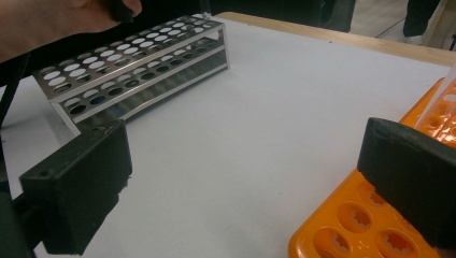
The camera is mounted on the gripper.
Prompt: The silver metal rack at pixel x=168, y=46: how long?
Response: 0.239 m

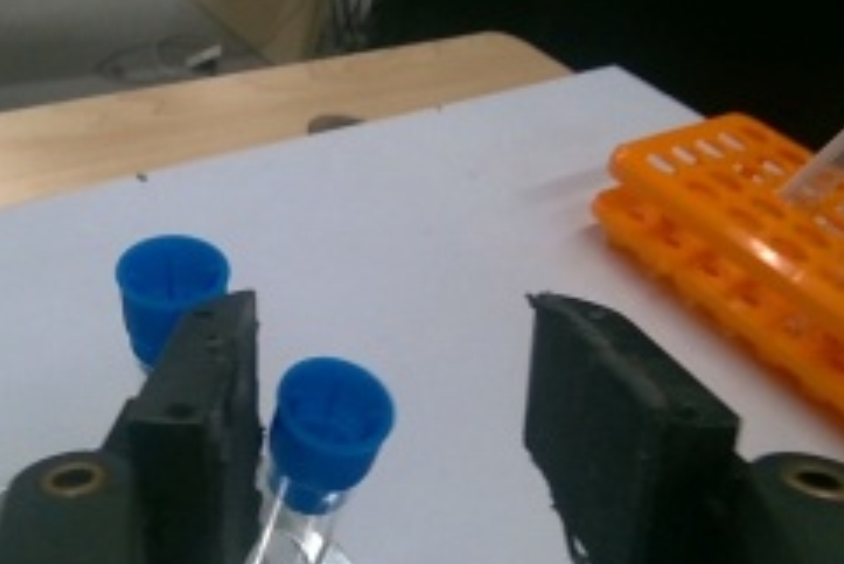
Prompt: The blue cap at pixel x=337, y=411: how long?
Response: 0.018 m

